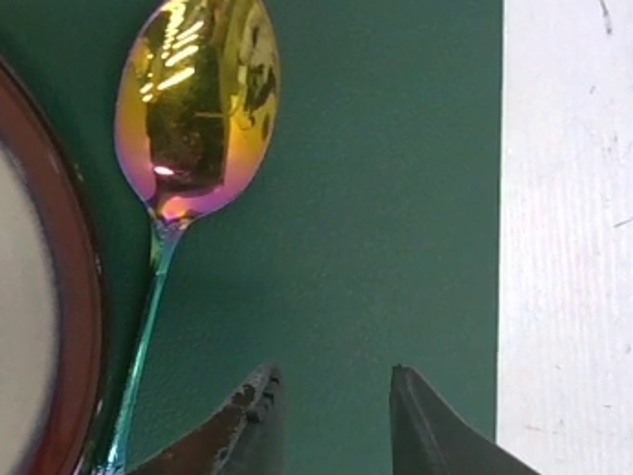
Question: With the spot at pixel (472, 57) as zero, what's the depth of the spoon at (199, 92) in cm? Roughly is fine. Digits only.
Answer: -5

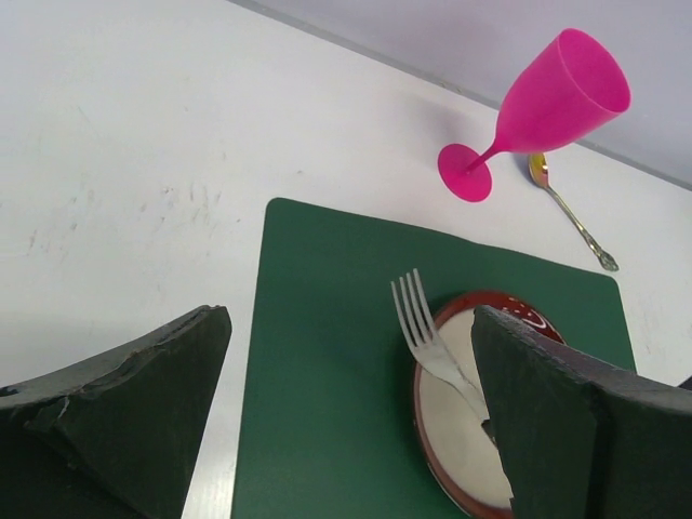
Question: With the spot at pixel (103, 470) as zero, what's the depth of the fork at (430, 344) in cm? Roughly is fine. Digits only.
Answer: 18

